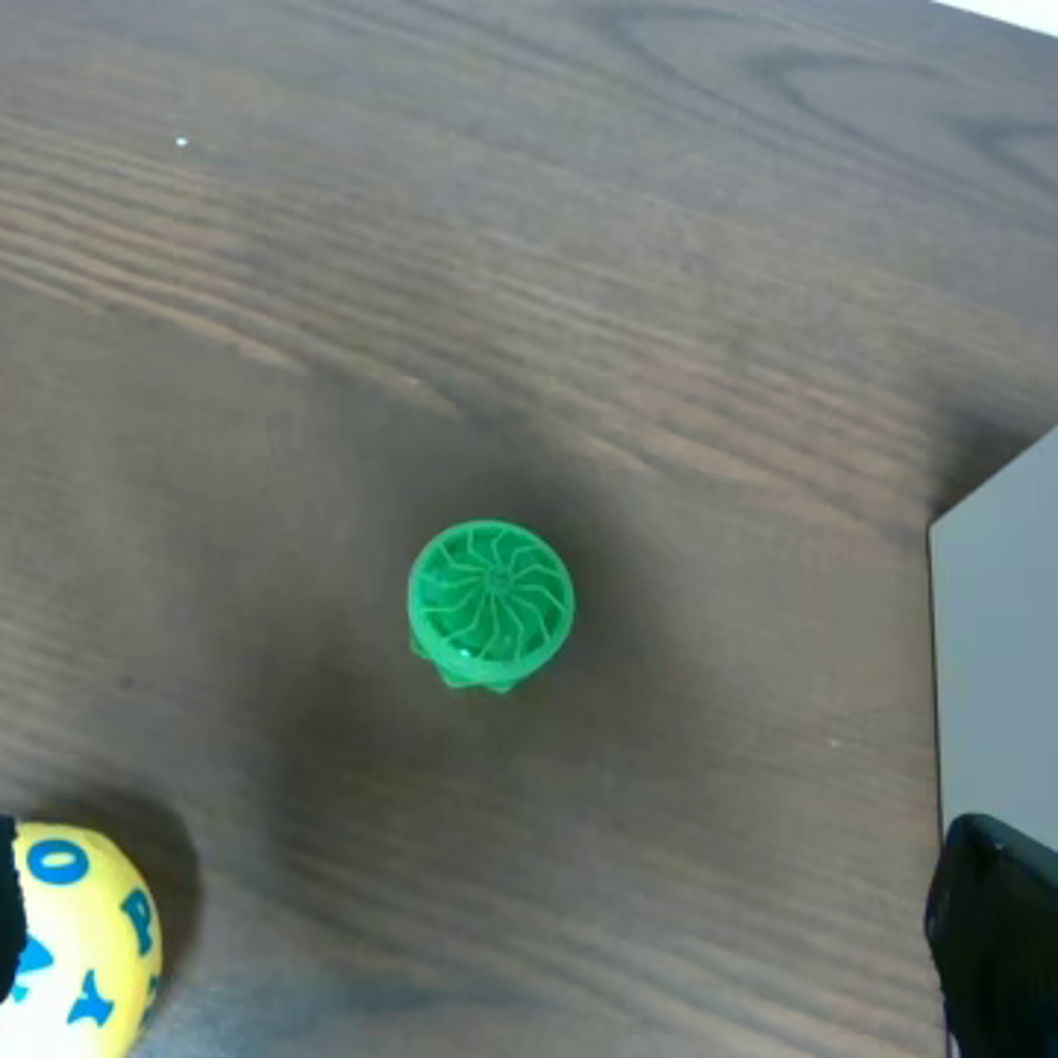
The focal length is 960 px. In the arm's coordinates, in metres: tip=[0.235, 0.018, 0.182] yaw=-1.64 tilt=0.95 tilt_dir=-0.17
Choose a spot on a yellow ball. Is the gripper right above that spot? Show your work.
Yellow ball: at (80, 1000)
Where the gripper would land: (356, 971)
Error right in the image ≈ -0.062 m
Error up in the image ≈ -0.009 m
Image right, in the arm's axes = (cos(yaw), sin(yaw)) = (cos(-1.64), sin(-1.64)) = (-0.069, -0.998)
Image up, in the arm's axes = (-sin(yaw), cos(yaw)) = (0.998, -0.069)
Move = error right * image right + error up * image up = -0.062 * (-0.069, -0.998) + (-0.009) * (0.998, -0.069) = (-0.005, 0.062) m
Target = tip + move = (0.235, 0.018) + (-0.005, 0.062) = (0.230, 0.080) m
Distance to move = sqrt((-0.005)^2 + 0.062^2) = 0.062 m
Lined up (within 0.02 m)? 0.062 >= 0.02, so no
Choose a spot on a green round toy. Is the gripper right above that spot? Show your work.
Green round toy: at (492, 586)
Where the gripper would land: (356, 971)
Error right in the image ≈ 0.034 m
Error up in the image ≈ 0.109 m
Image right, in the arm's axes = (cos(yaw), sin(yaw)) = (cos(-1.64), sin(-1.64)) = (-0.069, -0.998)
Image up, in the arm's axes = (-sin(yaw), cos(yaw)) = (0.998, -0.069)
Move = error right * image right + error up * image up = 0.034 * (-0.069, -0.998) + 0.109 * (0.998, -0.069) = (0.106, -0.041) m
Target = tip + move = (0.235, 0.018) + (0.106, -0.041) = (0.341, -0.023) m
Distance to move = sqrt(0.106^2 + (-0.041)^2) = 0.114 m
Lined up (within 0.02 m)? 0.114 >= 0.02, so no
